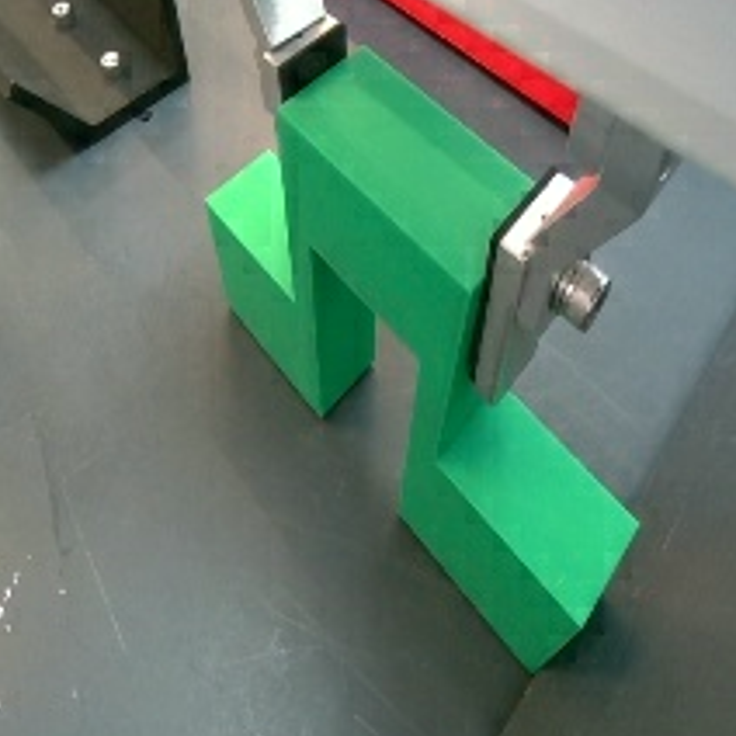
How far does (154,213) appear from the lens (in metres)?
0.257

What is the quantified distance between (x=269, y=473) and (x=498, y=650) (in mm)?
93

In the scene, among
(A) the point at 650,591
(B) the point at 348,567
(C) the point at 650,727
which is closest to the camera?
(C) the point at 650,727

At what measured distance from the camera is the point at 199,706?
0.167m

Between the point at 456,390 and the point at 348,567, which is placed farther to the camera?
the point at 348,567

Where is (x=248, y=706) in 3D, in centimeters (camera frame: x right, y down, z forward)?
(-3.8, 8.0, 16.8)

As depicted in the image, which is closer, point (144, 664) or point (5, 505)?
point (144, 664)

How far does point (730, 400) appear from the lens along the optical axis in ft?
0.644

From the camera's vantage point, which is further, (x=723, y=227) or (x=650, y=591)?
(x=723, y=227)

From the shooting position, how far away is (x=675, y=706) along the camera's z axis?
134 mm

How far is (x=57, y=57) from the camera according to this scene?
0.974ft

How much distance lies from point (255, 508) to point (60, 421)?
8.2 cm

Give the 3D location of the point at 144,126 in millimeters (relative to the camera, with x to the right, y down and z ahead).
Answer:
(-116, -94, 282)

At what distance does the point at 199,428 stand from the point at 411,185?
0.399 ft

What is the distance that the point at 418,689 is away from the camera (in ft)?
0.562

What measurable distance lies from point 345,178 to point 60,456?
0.144m

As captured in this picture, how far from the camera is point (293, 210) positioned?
0.156m

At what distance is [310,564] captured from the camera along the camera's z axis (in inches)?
7.38

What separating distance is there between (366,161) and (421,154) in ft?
0.044

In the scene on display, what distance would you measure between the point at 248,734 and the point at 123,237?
172 mm

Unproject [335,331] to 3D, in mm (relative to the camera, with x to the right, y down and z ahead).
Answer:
(-11, -9, 188)

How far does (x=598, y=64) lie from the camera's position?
70mm

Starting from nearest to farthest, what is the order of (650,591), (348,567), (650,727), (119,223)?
1. (650,727)
2. (650,591)
3. (348,567)
4. (119,223)
